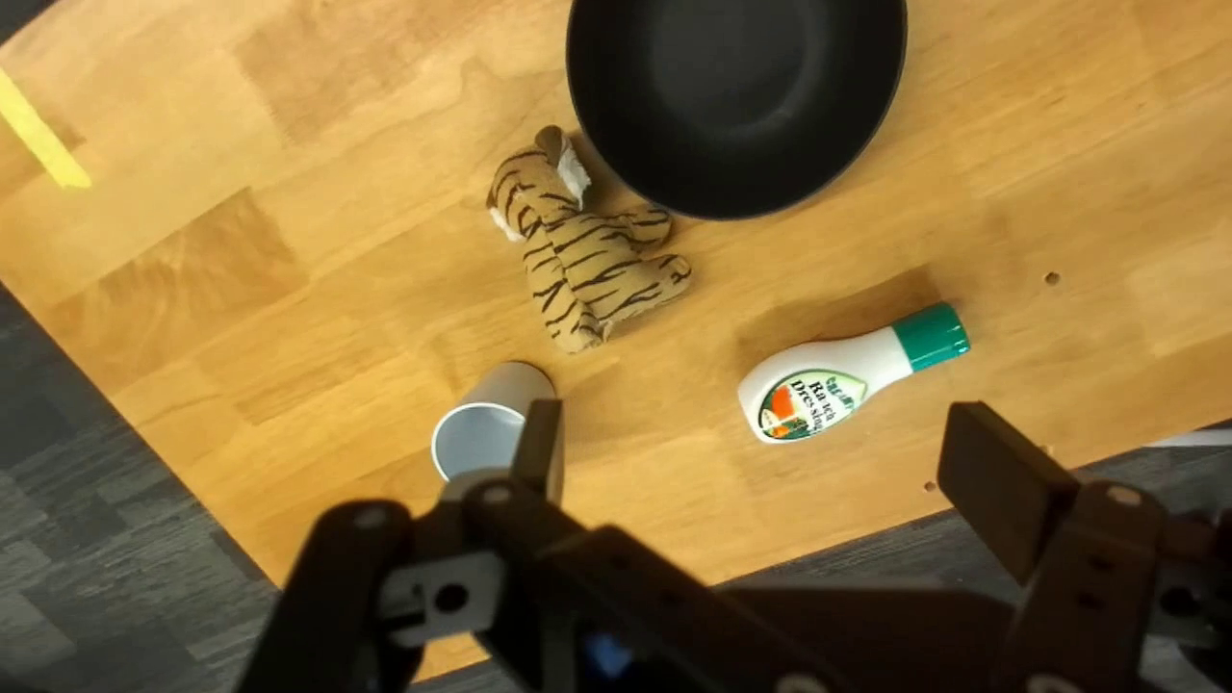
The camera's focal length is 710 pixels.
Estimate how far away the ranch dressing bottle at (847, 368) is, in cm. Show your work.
Physical size ≈ 14.8 cm
Edge pixels: (747, 419), (956, 314)
Size in the image = √((956 − 747)² + (419 − 314)²) = 234 px
Depth = focal length × physical size ÷ size in the image = 710 × 14.8 ÷ 234 = 44.9 cm
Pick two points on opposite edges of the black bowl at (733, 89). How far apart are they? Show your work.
Physical size ≈ 16.5 cm
Edge pixels: (576, 109), (886, 109)
Size in the image = 886 − 576 = 310 px
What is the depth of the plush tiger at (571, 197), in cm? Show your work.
Physical size ≈ 12.1 cm
Edge pixels: (540, 132), (629, 318)
Size in the image = √((629 − 540)² + (318 − 132)²) = 206 px
Depth = focal length × physical size ÷ size in the image = 710 × 12.1 ÷ 206 = 41.7 cm
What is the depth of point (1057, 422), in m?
0.498
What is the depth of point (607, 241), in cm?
40.9
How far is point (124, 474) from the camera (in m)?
1.697
